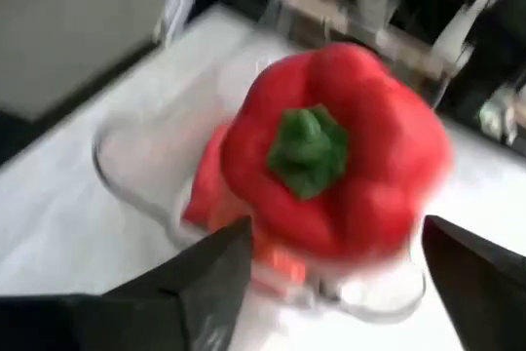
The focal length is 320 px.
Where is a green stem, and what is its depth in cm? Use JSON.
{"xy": [334, 146], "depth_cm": 8.9}
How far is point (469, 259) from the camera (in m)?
0.080
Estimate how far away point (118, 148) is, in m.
0.254
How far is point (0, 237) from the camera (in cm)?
19.4
